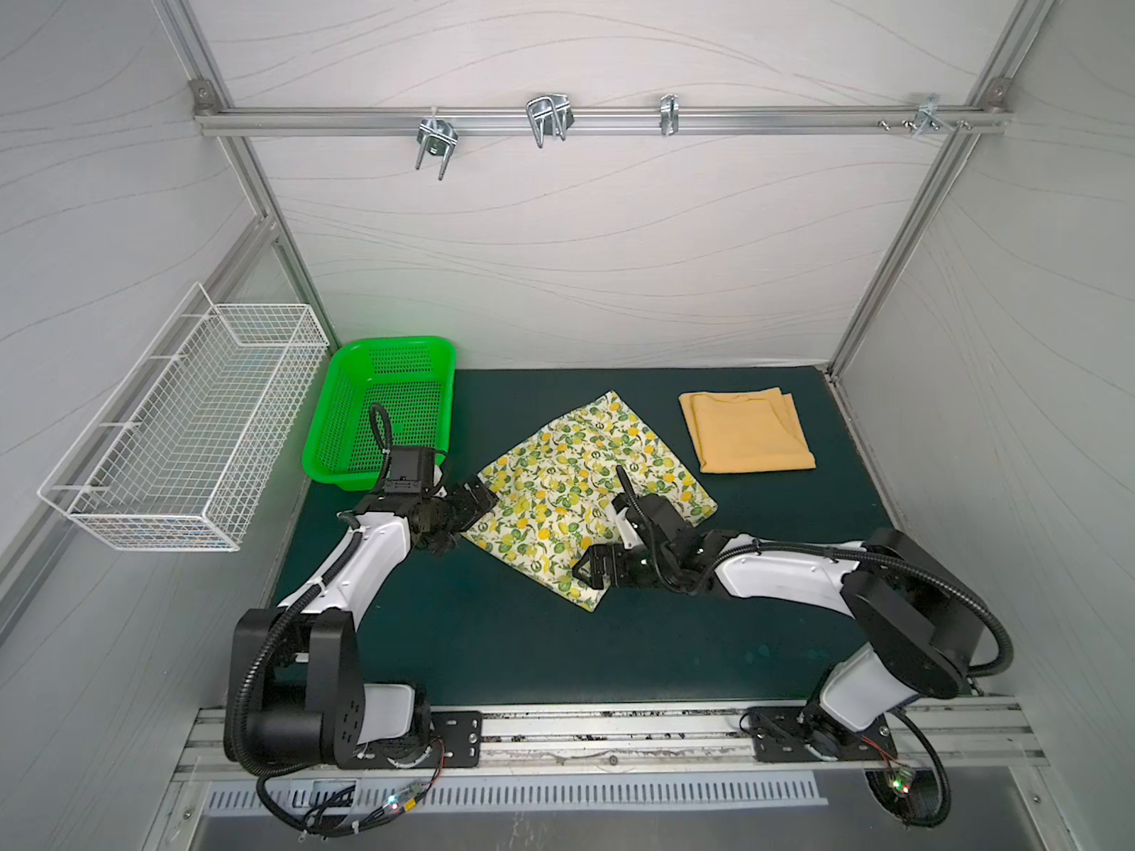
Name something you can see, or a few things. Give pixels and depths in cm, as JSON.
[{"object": "white wire basket", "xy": [175, 457], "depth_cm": 69.0}]
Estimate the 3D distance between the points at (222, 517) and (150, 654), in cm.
28.6
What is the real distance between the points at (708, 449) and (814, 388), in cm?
36.5
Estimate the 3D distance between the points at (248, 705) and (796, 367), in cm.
121.3
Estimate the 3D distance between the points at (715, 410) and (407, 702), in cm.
81.3
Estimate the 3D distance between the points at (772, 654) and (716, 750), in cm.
17.3
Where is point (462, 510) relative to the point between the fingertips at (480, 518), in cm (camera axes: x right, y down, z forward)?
-1.0, -3.0, -10.0
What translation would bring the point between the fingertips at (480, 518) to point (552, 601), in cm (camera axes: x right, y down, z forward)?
12.5, 14.1, -0.7
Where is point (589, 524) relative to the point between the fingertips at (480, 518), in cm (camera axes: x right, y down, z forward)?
19.0, 2.4, 6.3
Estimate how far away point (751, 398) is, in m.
1.159
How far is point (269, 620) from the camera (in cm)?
43.4
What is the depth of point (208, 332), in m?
0.764
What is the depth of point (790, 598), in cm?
57.6
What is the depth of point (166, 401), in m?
0.680
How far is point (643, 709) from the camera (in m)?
0.787
